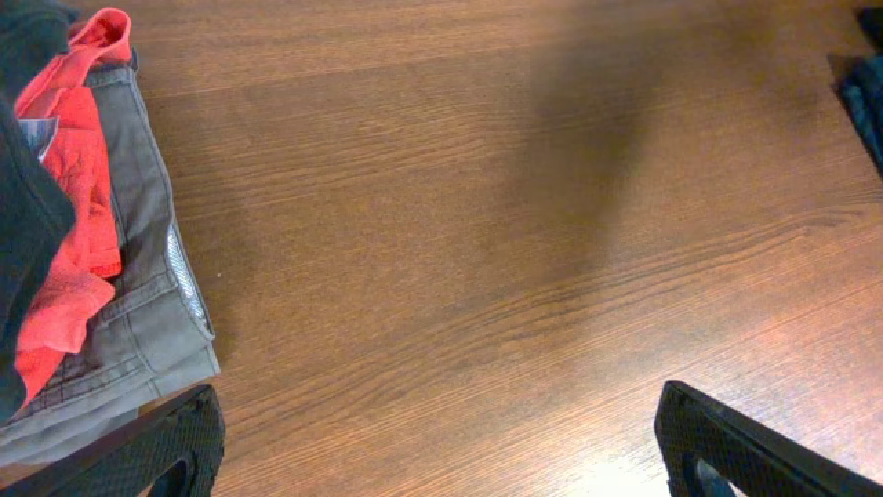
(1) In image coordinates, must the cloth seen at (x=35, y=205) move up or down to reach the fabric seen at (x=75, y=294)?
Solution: down
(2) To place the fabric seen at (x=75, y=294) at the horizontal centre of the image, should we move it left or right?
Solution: right
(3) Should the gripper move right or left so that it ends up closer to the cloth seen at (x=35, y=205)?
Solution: left
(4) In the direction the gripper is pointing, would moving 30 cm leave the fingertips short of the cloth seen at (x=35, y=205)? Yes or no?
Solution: no
